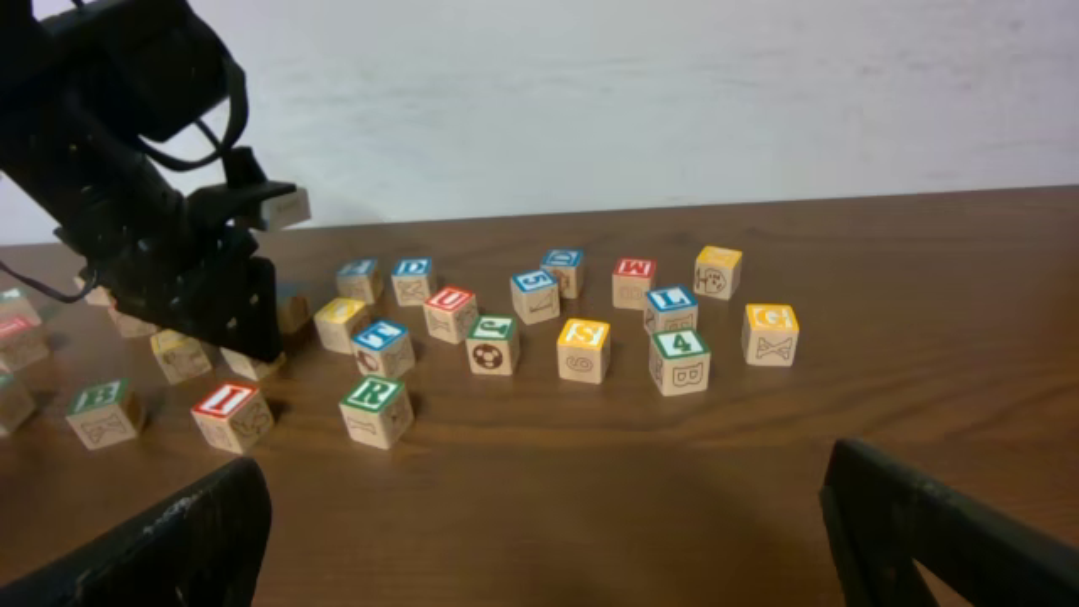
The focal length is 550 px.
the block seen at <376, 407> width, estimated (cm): 4.6
